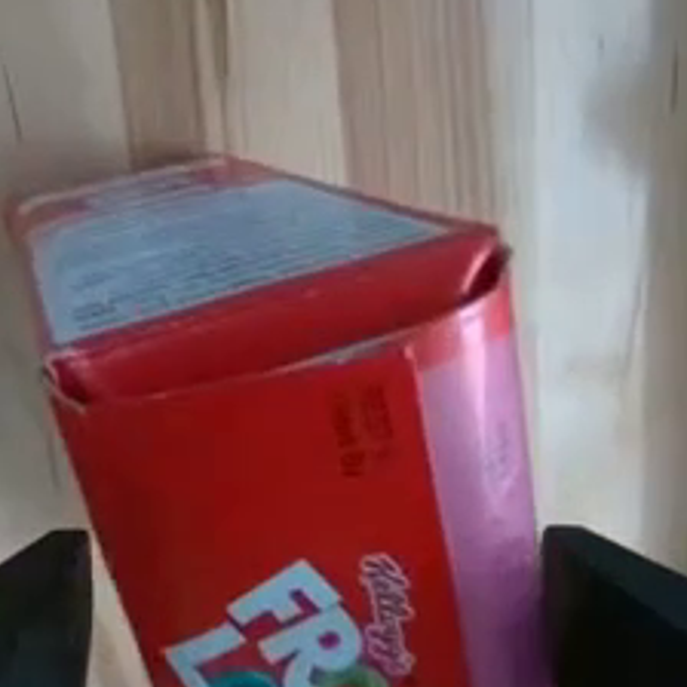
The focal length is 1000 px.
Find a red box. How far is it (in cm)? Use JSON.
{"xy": [280, 314], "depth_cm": 8.3}
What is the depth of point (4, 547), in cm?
21.2
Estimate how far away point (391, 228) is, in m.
0.095
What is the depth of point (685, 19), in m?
0.217
